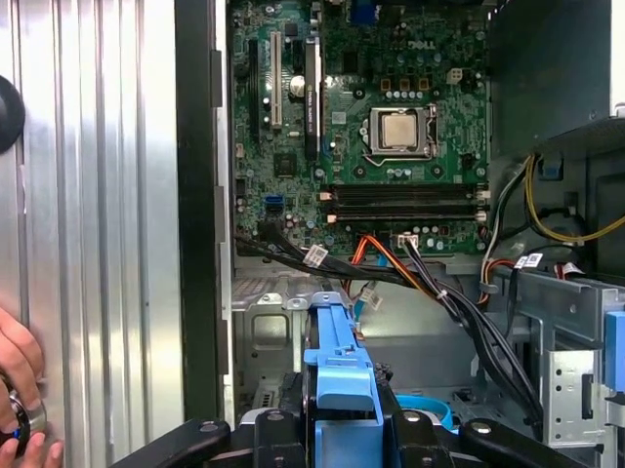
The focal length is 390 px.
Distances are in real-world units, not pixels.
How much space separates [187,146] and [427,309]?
291 millimetres

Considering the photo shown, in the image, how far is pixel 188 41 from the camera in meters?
0.209

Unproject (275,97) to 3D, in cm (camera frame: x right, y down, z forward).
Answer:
(-3.4, -13.0, 35.6)

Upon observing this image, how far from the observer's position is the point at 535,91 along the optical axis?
0.310 m

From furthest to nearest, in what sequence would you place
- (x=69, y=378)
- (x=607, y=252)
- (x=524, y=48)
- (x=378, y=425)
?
(x=69, y=378)
(x=607, y=252)
(x=524, y=48)
(x=378, y=425)

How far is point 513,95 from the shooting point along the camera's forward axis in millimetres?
344

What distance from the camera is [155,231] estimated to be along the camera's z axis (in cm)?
38.5

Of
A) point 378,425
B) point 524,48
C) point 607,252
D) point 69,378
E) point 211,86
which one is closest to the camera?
point 378,425

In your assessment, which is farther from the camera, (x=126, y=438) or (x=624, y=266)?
(x=126, y=438)

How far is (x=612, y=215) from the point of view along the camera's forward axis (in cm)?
35.5

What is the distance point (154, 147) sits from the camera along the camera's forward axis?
0.382 m

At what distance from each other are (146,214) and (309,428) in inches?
12.82

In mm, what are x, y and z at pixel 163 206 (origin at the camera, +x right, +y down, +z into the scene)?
(-149, -32, 384)

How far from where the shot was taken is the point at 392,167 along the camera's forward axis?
37.2 cm

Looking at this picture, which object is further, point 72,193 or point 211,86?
point 72,193

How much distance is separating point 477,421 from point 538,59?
0.308 meters

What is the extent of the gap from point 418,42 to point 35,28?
14.72 inches

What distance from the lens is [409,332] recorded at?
0.397 metres

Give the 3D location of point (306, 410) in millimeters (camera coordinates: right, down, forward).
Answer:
(-2, 53, 119)

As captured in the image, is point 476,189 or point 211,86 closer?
point 211,86

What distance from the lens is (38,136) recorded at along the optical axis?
37.7 cm

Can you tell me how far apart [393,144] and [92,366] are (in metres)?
0.371

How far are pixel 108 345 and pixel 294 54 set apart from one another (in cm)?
34.0
